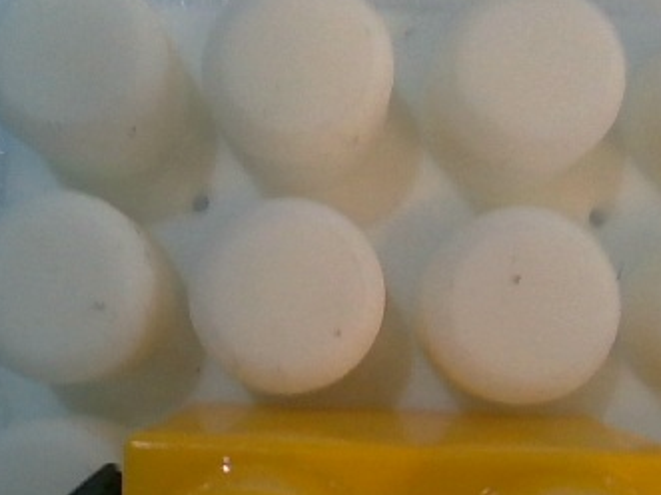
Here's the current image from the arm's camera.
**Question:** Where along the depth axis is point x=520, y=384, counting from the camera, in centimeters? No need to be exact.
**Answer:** It's 10 centimeters away.

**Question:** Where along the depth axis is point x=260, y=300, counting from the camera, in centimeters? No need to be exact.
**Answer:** It's 10 centimeters away.

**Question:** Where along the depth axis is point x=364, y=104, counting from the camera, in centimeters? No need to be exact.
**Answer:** It's 11 centimeters away.

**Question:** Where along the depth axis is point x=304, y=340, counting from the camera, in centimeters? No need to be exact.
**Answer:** It's 10 centimeters away.

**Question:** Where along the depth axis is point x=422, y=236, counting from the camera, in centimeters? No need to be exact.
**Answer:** It's 12 centimeters away.

